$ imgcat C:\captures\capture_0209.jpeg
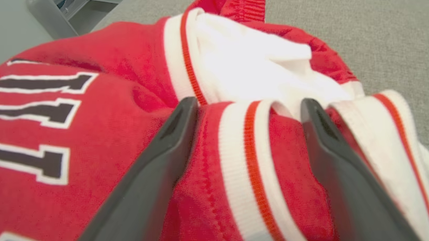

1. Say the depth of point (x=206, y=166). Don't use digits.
three inches
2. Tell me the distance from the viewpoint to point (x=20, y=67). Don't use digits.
five inches
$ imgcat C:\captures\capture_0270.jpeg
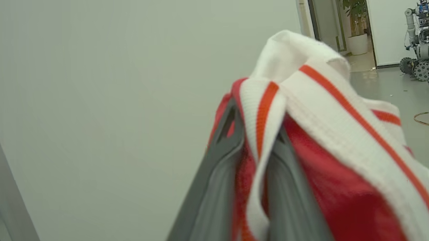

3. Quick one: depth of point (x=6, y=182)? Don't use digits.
eighteen inches
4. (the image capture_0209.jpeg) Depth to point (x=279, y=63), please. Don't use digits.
four inches
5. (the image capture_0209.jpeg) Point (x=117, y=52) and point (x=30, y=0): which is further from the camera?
point (x=30, y=0)
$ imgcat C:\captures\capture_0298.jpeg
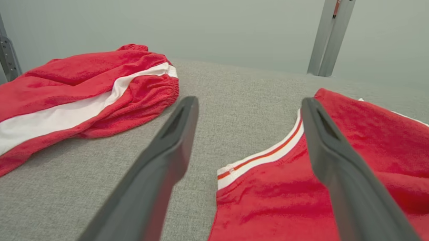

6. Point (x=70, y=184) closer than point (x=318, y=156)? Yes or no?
no
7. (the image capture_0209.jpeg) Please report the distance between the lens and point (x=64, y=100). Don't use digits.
four inches
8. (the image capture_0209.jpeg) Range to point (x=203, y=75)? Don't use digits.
four inches
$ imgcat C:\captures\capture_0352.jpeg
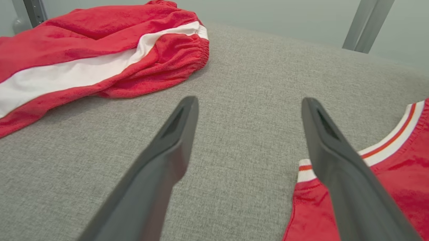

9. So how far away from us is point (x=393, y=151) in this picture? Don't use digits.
nine inches
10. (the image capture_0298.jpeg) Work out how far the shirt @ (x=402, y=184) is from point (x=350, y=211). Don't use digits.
seven inches
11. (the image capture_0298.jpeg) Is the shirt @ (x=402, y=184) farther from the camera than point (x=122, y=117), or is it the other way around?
point (x=122, y=117)
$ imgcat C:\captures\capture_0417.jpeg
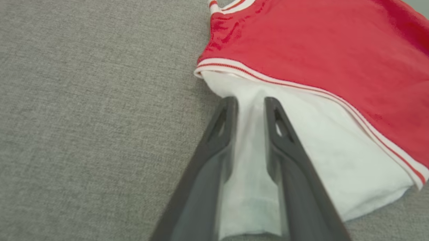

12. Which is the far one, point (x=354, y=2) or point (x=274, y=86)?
point (x=354, y=2)
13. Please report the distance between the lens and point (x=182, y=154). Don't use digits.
six inches
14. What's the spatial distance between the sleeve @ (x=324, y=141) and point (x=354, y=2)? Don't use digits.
nine inches
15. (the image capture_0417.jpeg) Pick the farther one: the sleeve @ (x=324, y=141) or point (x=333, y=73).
point (x=333, y=73)
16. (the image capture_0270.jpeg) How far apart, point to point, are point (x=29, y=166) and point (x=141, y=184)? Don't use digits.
eight inches
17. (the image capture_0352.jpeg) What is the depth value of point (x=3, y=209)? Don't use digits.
seven inches
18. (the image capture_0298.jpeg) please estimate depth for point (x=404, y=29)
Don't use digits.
twenty-five inches
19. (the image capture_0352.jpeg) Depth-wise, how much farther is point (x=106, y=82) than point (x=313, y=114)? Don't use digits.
six inches
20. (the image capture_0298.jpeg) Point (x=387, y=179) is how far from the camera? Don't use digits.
eight inches
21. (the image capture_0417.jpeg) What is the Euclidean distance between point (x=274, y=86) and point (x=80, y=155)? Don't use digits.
four inches
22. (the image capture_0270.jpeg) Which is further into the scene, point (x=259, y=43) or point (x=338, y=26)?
point (x=338, y=26)
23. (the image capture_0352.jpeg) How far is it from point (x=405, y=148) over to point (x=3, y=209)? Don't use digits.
thirteen inches
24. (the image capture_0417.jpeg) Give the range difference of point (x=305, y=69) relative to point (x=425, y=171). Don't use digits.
two inches
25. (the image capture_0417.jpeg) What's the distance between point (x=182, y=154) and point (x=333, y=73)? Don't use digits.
five inches
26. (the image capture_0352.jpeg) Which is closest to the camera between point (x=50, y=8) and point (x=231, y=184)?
point (x=231, y=184)
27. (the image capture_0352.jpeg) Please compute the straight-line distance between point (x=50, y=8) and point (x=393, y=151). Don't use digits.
forty inches
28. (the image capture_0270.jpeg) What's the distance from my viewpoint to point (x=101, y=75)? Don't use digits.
twenty-one inches
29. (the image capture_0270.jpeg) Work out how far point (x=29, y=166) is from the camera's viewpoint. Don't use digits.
eighteen inches
